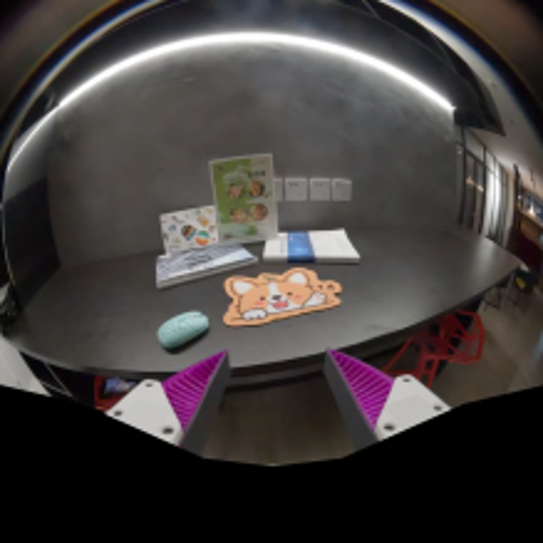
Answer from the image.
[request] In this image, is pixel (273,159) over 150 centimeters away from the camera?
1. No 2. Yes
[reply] 1
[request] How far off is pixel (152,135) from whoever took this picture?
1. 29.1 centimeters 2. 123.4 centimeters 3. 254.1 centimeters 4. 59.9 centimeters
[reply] 4
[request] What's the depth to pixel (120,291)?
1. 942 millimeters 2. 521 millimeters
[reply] 2
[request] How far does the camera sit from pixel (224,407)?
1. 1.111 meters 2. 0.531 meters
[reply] 1
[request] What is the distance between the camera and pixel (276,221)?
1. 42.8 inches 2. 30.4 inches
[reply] 2
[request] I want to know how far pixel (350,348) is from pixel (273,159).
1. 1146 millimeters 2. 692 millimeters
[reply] 2
